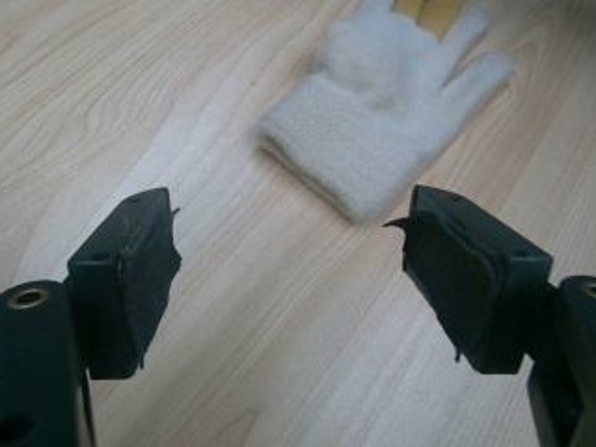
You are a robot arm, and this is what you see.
**Give me the range from the camera to the surface at (x=51, y=321). In centimeters, please.**
roughly 6.3 centimeters

**Given the surface at (x=161, y=198) and the surface at (x=250, y=47), return the one farther from the camera.**
the surface at (x=250, y=47)

**Estimate how far the surface at (x=161, y=198) lies from the surface at (x=51, y=321) in the physical scene. In centimeters, please.**
roughly 4.2 centimeters

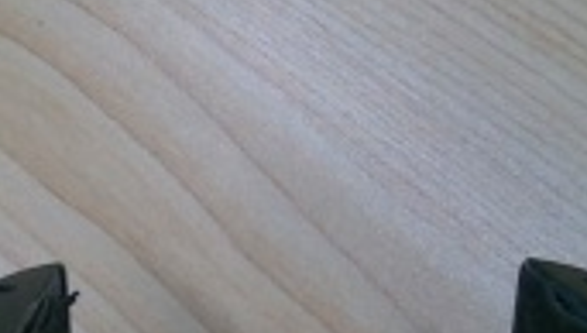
**Give me the range from the camera to the surface at (x=159, y=183). In centimeters, please.**
roughly 13.8 centimeters

**Given the surface at (x=262, y=12) and the surface at (x=444, y=200), return the one farther from the camera.**
the surface at (x=262, y=12)

**Estimate how far the surface at (x=145, y=187) lies from the surface at (x=458, y=242) in the physical scene. In centimeters, please.**
roughly 5.7 centimeters

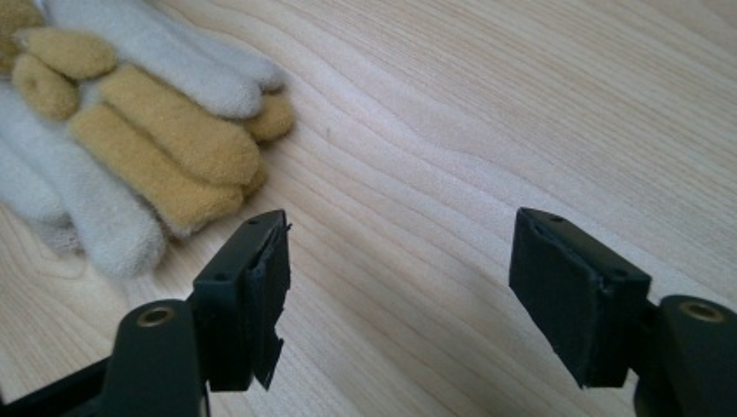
**Give me the range from the camera to the surface at (x=478, y=160). In centimeters, please.**
roughly 13.8 centimeters

**Given the surface at (x=254, y=49) and the surface at (x=708, y=247), return the one farther from the camera.**
the surface at (x=254, y=49)

**Estimate how far the surface at (x=708, y=247) lies from the surface at (x=58, y=122) in the physical scene. In centimeters, please.**
roughly 22.5 centimeters

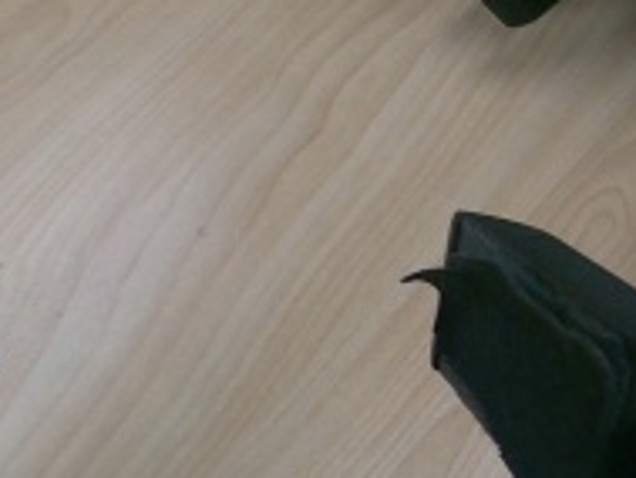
**Give me the range from the camera to the surface at (x=412, y=129). In centimeters, please.**
roughly 32.6 centimeters

**Given the surface at (x=422, y=163) and the surface at (x=106, y=432), return the one farther from the camera.**
the surface at (x=422, y=163)

**Estimate how far the surface at (x=422, y=163) lies from the surface at (x=106, y=432) in the physical scene. In centimeters, please.**
roughly 16.9 centimeters

